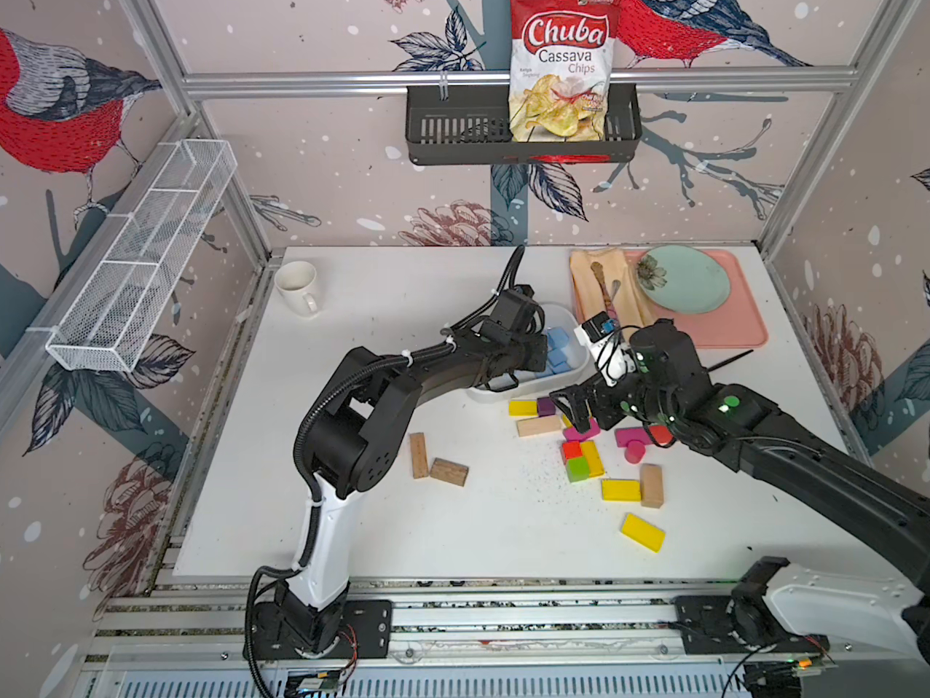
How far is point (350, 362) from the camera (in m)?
0.570
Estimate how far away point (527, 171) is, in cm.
112.6
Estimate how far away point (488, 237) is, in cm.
125.5
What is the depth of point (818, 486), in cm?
48.7
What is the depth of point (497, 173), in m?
1.127
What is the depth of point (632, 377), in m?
0.692
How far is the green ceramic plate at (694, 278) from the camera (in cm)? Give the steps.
Real span ≈ 13.8 cm
Edge pixels: (664, 283), (725, 272)
Span in pixels = sqrt((725 - 664)^2 + (283 - 272)^2) = 62 px
Focal length ≈ 530 px
Distance = focal length * real span / span in pixels = 530 * 13.8 / 62 = 118.0 cm
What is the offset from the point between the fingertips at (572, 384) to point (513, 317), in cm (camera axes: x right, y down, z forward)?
-8.9, -10.1, -1.1
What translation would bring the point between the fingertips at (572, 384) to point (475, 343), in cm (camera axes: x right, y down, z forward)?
-14.4, -6.7, -5.8
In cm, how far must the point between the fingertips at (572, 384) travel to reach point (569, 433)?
17.3
